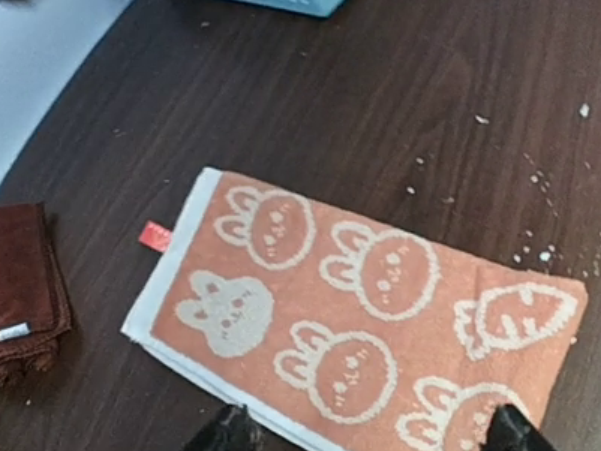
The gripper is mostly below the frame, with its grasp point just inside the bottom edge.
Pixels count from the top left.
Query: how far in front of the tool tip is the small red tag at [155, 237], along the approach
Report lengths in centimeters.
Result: 22.4 cm
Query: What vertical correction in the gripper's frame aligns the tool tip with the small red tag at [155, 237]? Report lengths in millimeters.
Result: down 95 mm
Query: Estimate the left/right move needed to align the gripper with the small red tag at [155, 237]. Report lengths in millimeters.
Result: left 151 mm
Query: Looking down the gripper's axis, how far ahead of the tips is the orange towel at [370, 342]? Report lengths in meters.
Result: 0.131 m
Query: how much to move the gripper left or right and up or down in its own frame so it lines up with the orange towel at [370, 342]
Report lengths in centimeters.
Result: right 0.2 cm, then down 9.9 cm
